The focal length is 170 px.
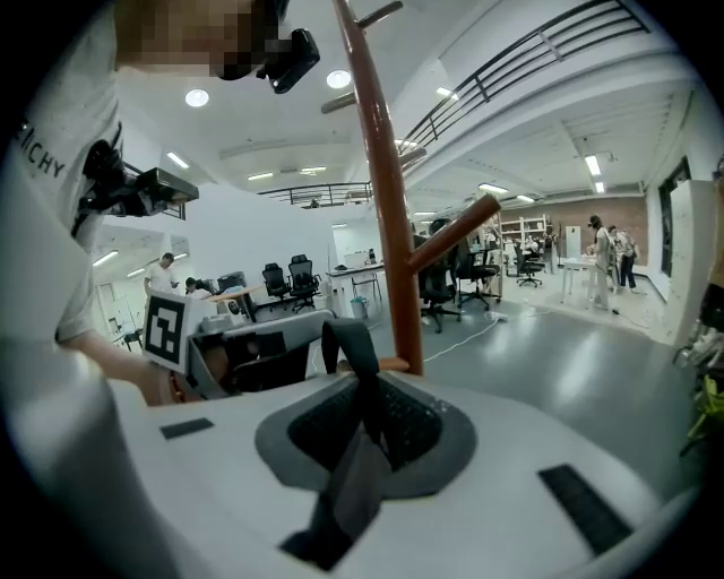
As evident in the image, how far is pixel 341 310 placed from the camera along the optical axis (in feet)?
8.836

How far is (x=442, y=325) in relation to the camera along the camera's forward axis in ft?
6.242

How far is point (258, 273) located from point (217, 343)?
4.563 meters

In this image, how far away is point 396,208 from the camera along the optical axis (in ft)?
0.479

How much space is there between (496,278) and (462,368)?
2.375 metres

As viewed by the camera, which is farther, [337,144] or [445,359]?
[337,144]

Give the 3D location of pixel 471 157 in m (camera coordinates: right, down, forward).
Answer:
(1.861, -2.275, 2.277)

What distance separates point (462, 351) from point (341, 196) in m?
6.216

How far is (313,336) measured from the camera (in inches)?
6.33

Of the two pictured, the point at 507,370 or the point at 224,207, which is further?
the point at 224,207

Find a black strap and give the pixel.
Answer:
(345,338)

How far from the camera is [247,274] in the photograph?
12.329 feet

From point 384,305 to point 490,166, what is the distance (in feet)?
12.822

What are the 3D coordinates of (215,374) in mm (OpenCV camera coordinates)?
(-141, 83, 120)

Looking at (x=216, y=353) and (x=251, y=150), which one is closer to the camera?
(x=216, y=353)

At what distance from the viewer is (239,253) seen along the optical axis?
369.4 centimetres

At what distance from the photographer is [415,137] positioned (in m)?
3.216

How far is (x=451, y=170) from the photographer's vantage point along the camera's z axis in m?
2.859
